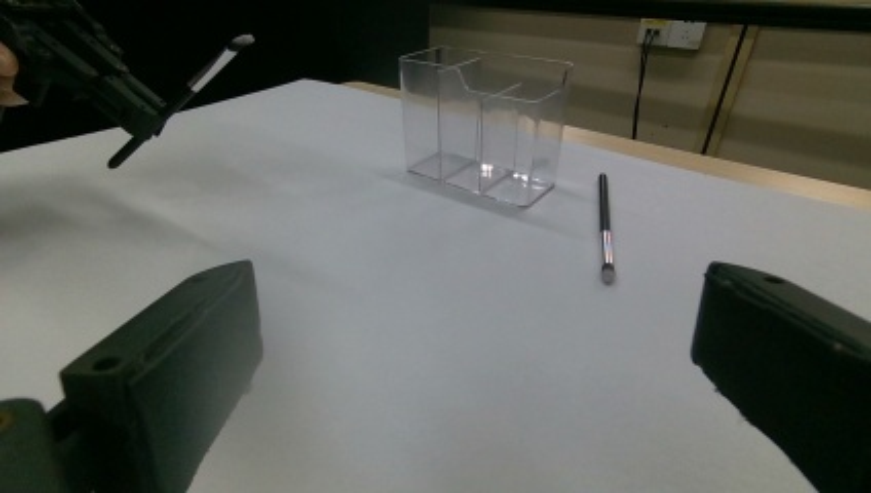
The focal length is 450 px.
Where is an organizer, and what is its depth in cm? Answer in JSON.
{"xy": [485, 124], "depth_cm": 33.5}
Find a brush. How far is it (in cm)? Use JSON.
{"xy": [604, 226], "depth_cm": 32.0}
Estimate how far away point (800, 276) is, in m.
0.275
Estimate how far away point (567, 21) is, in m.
1.412
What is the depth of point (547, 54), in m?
1.497
